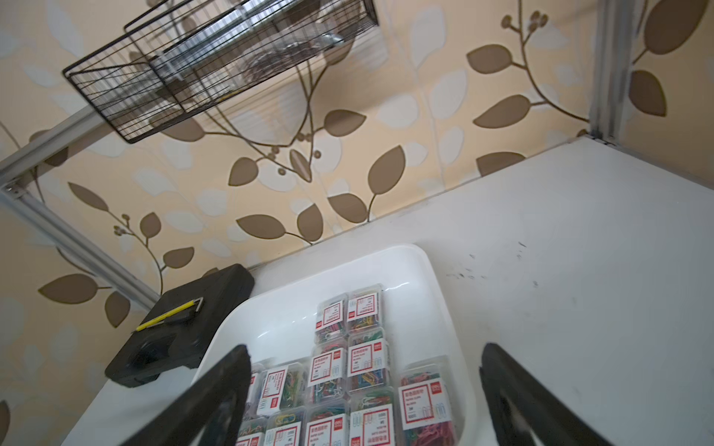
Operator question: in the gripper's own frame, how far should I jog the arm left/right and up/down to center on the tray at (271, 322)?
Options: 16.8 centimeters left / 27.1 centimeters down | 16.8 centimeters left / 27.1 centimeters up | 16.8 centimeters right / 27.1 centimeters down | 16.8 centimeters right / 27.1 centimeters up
16.8 centimeters left / 27.1 centimeters down
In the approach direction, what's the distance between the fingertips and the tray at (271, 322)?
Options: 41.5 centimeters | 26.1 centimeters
26.1 centimeters
